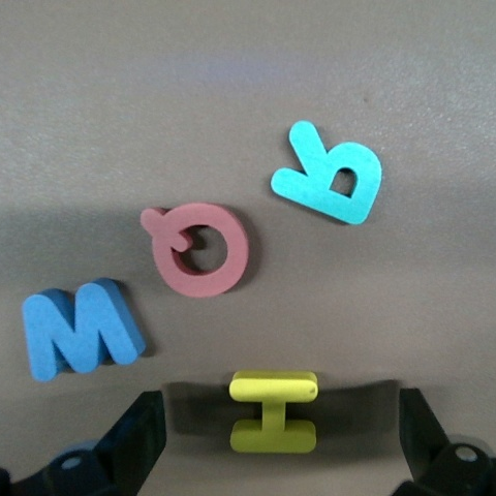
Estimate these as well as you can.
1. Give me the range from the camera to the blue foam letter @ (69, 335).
around 13.9 centimeters
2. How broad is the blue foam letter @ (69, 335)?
around 3.6 centimeters
